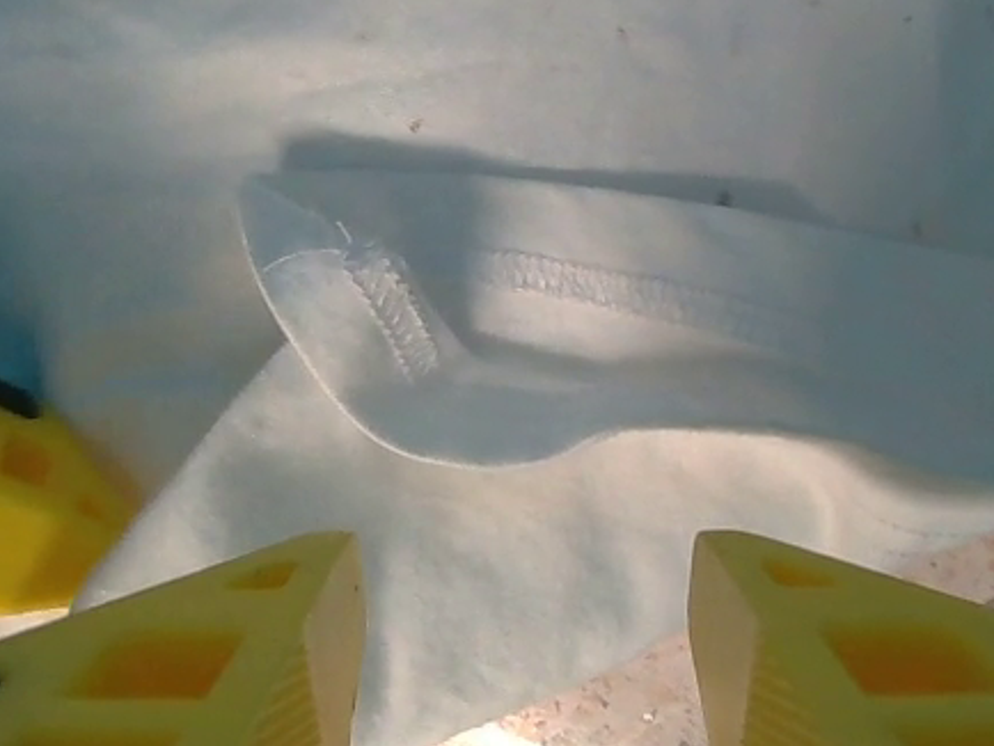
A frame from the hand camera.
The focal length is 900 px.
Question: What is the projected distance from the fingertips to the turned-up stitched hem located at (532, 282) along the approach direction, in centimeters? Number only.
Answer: 7.3

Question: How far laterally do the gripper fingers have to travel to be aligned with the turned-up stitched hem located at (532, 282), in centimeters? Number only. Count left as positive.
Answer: -0.2

